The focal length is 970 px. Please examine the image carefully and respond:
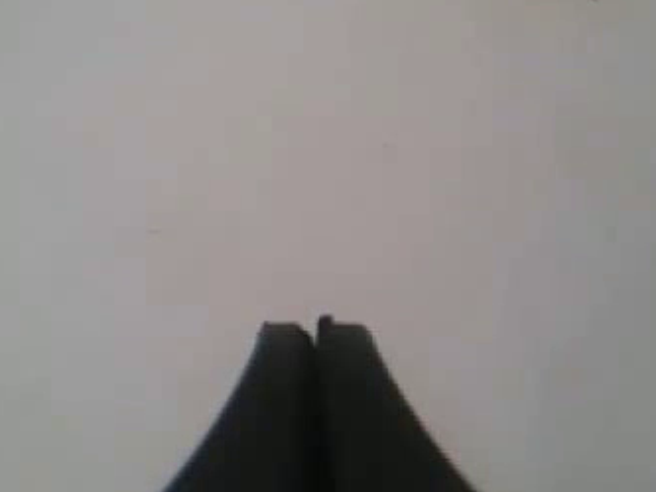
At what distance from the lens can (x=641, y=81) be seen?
14.07 inches

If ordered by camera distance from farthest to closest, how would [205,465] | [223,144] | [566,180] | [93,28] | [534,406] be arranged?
[93,28] → [223,144] → [566,180] → [534,406] → [205,465]

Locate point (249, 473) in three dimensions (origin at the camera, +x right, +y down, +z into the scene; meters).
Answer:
(-0.007, 0.019, 0.085)

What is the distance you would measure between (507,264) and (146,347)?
0.113 metres

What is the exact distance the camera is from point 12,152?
0.369 metres

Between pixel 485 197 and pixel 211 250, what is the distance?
93 mm

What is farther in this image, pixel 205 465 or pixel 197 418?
pixel 197 418

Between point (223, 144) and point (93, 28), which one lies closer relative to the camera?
point (223, 144)

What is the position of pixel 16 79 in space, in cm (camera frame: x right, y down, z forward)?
(-13.1, -7.0, 40.2)

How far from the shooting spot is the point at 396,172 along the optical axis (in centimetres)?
33.8

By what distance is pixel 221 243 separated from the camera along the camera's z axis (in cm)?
32.3

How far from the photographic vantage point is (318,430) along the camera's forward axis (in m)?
0.093

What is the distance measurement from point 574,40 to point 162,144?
0.166m

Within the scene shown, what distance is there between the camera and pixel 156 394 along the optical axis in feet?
0.936

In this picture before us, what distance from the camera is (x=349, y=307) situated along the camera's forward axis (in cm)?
29.9

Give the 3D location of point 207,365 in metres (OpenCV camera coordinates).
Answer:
(-0.035, 0.035, 0.290)

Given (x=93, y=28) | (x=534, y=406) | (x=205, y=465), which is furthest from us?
(x=93, y=28)

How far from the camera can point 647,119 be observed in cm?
34.4

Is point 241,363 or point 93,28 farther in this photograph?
point 93,28

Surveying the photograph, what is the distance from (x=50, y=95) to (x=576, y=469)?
0.251 meters

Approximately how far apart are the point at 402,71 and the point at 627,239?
0.115 m

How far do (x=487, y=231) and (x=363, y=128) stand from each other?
2.65 inches

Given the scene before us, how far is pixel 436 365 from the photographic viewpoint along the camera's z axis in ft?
0.925
